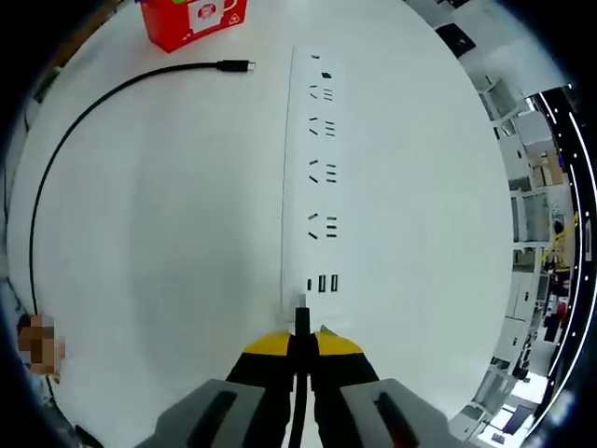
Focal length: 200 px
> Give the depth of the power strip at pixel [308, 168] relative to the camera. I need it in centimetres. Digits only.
14.0
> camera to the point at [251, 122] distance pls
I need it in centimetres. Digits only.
13.0
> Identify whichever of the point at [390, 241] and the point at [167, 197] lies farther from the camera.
point at [390, 241]
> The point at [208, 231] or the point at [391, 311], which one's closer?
point at [208, 231]
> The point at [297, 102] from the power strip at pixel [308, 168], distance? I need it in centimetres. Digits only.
6.4
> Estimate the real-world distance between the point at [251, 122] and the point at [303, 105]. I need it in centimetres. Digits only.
4.8
